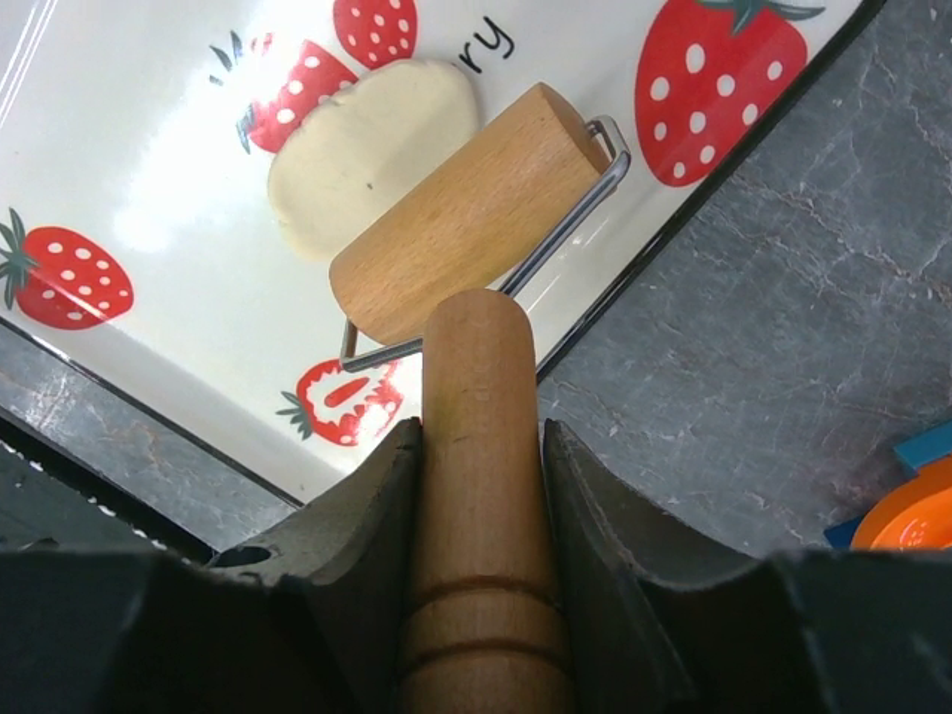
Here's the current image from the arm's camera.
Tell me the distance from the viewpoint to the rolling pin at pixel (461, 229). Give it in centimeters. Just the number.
19.3
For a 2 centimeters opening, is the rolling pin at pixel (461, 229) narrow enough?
No
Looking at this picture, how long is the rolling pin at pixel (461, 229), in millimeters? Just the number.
96
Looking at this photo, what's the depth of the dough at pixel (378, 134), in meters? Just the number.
0.252
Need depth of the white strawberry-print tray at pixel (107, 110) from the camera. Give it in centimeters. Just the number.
26.0
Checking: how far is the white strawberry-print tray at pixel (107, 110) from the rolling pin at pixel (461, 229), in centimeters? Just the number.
17.4
